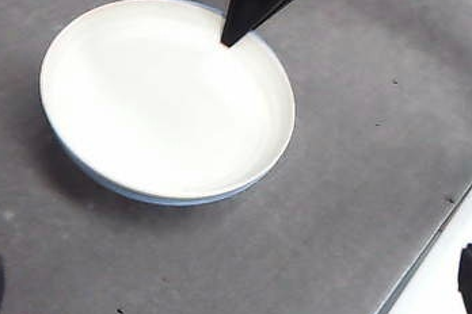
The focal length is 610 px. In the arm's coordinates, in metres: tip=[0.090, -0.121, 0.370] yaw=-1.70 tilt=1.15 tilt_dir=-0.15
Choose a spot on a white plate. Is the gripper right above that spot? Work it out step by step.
White plate: pixel (174, 117)
Spot straight below the gripper: below the picture
Error right in the picture: about -0.042 m
Error up in the picture: about 0.323 m
Picture right, in the arm's axes = (cos(yaw), sin(yaw)) = (cos(-1.70), sin(-1.70)) = (-0.129, -0.992)
Picture up, in the arm's axes = (-sin(yaw), cos(yaw)) = (0.992, -0.129)
Move = error right * picture right + error up * picture up = -0.042 * (-0.129, -0.992) + 0.323 * (0.992, -0.129) = (0.326, 0.000) m
Target = tip + move = (0.090, -0.121) + (0.326, 0.000) = (0.416, -0.121) m
Length of the move = sqrt(0.326^2 + 0.000^2) = 0.326 m
Lined up (within 0.02 m)? 0.326 >= 0.02, so no
